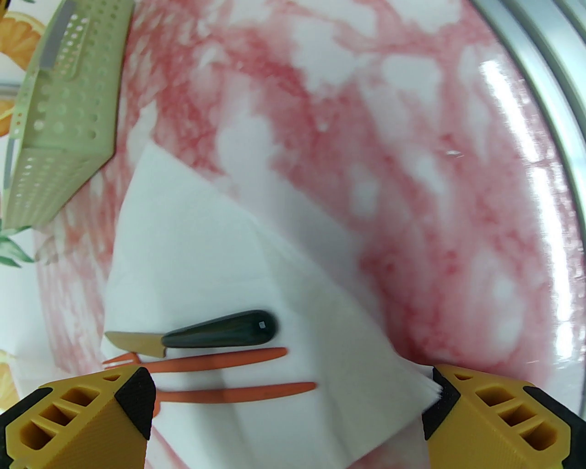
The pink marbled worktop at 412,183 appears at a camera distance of 9.5 centimeters.
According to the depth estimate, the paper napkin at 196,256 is 15.1 centimeters from the camera.
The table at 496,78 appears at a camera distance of 7.4 centimeters.
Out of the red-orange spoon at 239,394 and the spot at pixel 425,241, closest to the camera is the spot at pixel 425,241.
